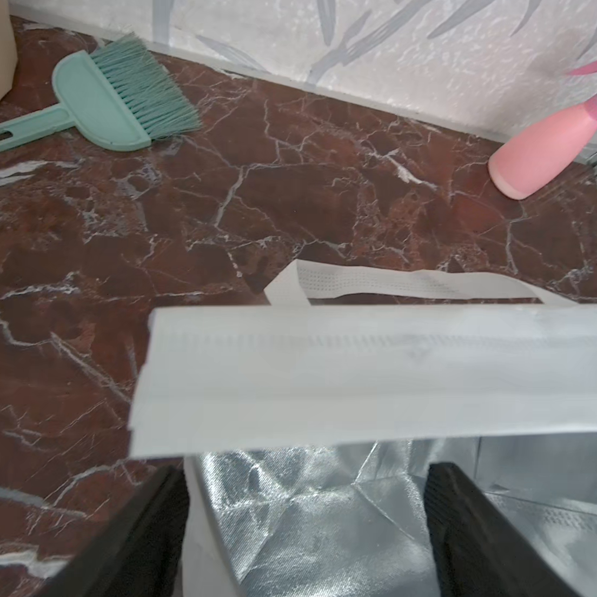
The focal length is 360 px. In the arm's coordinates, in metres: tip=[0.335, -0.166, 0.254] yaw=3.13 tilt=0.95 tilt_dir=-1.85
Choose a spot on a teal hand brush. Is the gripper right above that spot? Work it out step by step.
Teal hand brush: at (118, 94)
Going straight down, the gripper lands at: (203, 462)
Offset right in the picture: about -0.127 m
Offset up in the picture: about 0.331 m
Picture right, in the arm's axes = (cos(yaw), sin(yaw)) = (cos(3.13), sin(3.13)) = (-1.000, 0.012)
Picture up, in the arm's axes = (-sin(yaw), cos(yaw)) = (-0.012, -1.000)
Move = offset right * picture right + offset up * picture up = -0.127 * (-1.000, 0.012) + 0.331 * (-0.012, -1.000) = (0.123, -0.333) m
Goal = tip + move = (0.335, -0.166) + (0.123, -0.333) = (0.458, -0.499) m
Length of the move = sqrt(0.123^2 + (-0.333)^2) = 0.355 m
Lined up (within 0.02 m)? 0.355 >= 0.02, so no
